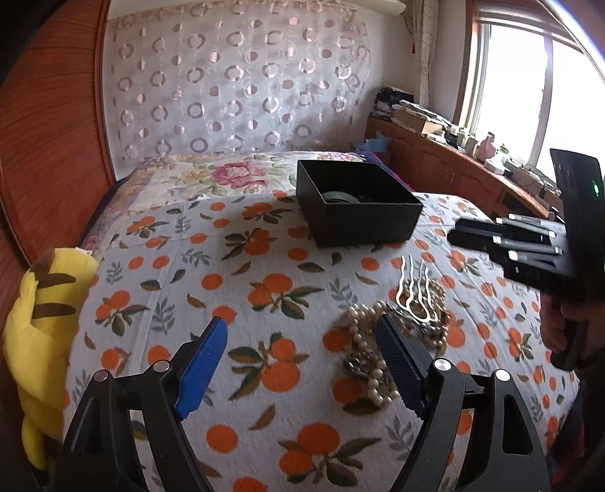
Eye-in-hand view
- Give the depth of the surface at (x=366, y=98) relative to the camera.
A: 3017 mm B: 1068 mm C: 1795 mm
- C
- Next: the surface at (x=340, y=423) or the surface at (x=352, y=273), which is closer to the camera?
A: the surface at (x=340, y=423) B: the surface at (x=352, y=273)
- A
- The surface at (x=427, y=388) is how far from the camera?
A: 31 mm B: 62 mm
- B
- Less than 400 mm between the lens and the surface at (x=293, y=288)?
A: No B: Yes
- B
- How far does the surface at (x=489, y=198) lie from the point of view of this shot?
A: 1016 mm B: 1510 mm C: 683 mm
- A
